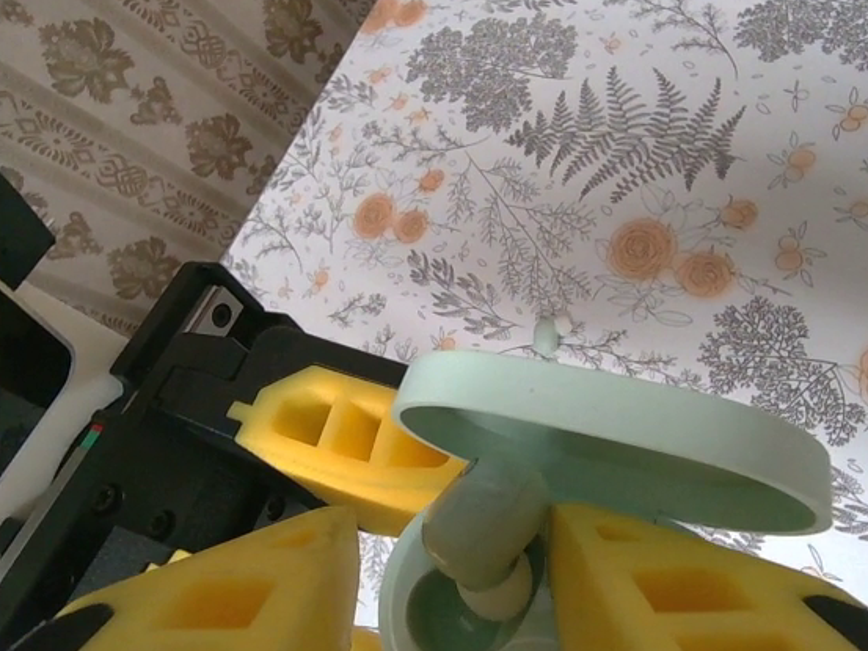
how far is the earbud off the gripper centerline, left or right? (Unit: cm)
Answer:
0.4 cm to the right
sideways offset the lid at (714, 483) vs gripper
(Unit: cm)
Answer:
4.0 cm to the right
